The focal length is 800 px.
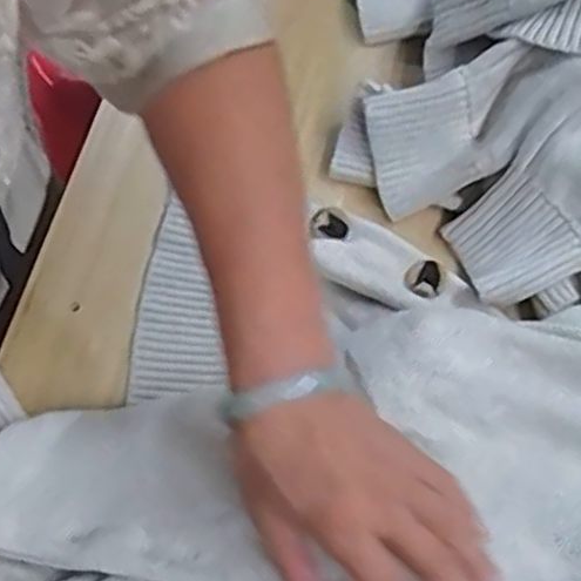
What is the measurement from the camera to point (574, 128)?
1.662 ft

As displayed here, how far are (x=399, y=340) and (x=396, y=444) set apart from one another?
7.6 centimetres

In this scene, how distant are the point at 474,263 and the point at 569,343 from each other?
12.6 centimetres

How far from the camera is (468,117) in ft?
1.84

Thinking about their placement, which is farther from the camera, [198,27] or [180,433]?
[180,433]

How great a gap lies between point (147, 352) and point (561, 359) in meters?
0.26

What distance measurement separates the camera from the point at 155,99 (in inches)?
15.11

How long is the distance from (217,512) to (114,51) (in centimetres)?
24.0

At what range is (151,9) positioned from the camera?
1.182ft

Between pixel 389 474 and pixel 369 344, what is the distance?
10.0cm

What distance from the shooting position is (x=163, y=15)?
361mm

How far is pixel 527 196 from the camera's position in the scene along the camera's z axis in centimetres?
53.2

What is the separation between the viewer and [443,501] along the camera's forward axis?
0.39 metres

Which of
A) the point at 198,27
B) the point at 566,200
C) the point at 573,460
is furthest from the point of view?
the point at 566,200

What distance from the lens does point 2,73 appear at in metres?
0.30

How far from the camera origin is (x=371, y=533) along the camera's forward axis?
37.2 centimetres

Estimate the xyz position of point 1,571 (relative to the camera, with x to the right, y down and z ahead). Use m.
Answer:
(-0.171, 0.166, 0.461)

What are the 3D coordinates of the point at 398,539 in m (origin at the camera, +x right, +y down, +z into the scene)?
(0.051, 0.119, 0.374)

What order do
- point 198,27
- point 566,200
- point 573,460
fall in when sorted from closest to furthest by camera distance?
point 198,27 → point 573,460 → point 566,200

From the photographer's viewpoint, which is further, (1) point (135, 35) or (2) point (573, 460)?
(2) point (573, 460)

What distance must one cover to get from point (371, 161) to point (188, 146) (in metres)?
0.23

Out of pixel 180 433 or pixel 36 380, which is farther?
pixel 36 380

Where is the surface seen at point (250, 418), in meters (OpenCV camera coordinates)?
(-0.020, 0.063, 0.388)
